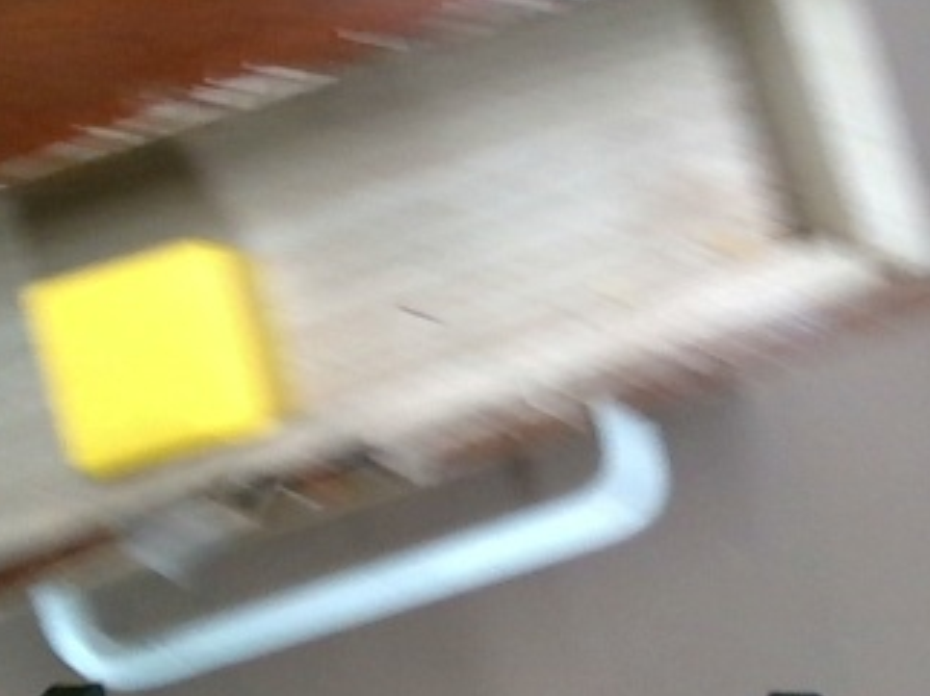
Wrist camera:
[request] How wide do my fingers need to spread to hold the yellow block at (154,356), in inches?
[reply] Just about 2.3 inches.
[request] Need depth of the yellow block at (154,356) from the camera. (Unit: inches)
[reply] About 10.8 inches from the camera.
